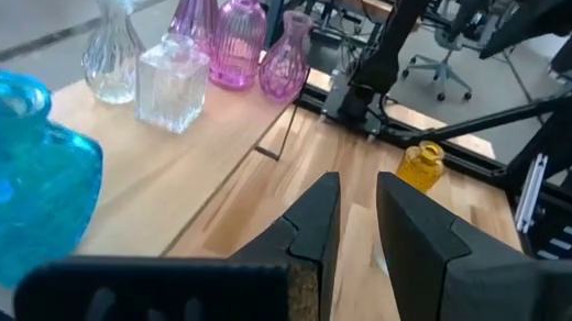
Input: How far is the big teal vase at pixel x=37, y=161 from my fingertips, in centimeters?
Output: around 17.5 centimeters
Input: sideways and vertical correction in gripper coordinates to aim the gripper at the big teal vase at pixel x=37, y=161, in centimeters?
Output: left 16.0 centimeters / down 2.3 centimeters
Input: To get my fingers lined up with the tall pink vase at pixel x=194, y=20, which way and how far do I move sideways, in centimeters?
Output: left 18.0 centimeters
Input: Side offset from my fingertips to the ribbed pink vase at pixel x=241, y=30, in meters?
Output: left 0.116 meters
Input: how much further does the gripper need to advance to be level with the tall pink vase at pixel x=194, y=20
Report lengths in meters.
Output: around 0.361 meters
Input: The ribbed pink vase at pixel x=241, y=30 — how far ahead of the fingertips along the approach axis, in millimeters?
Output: around 336 millimeters
